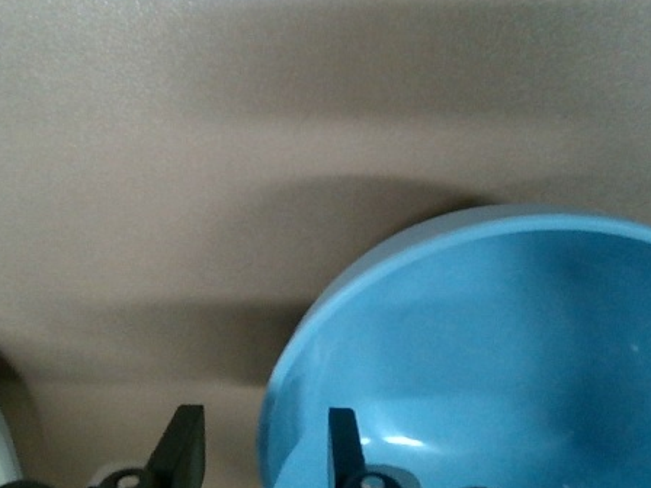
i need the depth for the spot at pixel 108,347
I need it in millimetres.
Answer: 198 millimetres
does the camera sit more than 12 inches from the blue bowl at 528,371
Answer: No
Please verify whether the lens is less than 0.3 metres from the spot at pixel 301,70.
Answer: Yes
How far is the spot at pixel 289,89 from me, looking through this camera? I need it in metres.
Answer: 0.165 metres
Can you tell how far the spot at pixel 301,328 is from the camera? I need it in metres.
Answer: 0.138 metres
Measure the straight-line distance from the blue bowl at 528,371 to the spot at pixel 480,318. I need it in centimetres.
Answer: 2.7 centimetres
